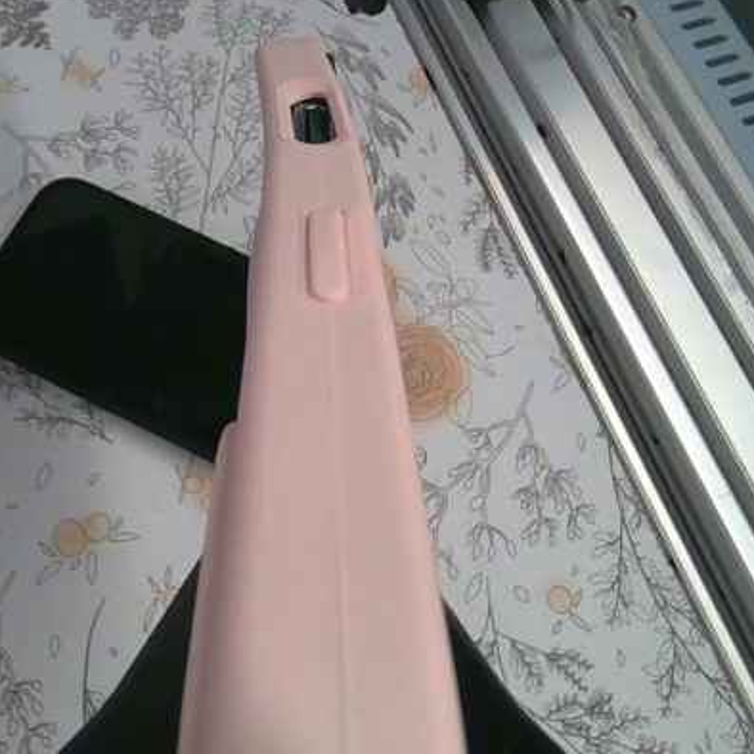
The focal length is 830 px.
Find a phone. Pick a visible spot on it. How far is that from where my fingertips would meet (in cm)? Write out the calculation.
Where the fingertips would meet: at (308, 592), depth ≈ 9.5 cm
Phone: at (106, 303), depth ≈ 31.3 cm
Ahead = object depth − fingertip depth = 31.3 − 9.5 = 21.8 cm
Right of the fingertips ≈ -7.2 cm
Down from the fingertips ≈ -3.0 cm
Total distance = √(ahead² + right² + down²) = √(21.8² + (-7.2)² + (-3.0)²) = 23.2 cm
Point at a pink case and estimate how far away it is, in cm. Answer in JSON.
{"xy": [320, 657], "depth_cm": 5.2}
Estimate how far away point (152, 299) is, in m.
0.314
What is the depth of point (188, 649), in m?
0.065
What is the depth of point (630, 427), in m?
0.321
